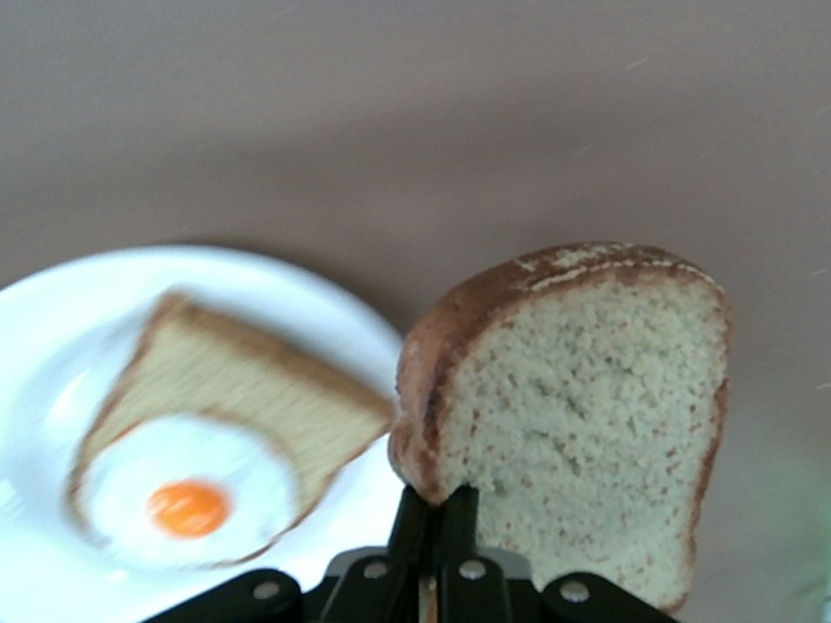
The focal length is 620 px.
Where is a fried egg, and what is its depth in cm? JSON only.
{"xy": [194, 489], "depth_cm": 27.2}
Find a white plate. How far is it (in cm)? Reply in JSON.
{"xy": [51, 341], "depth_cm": 25.0}
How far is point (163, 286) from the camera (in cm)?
25.1
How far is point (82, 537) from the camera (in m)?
0.284
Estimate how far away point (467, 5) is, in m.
0.263
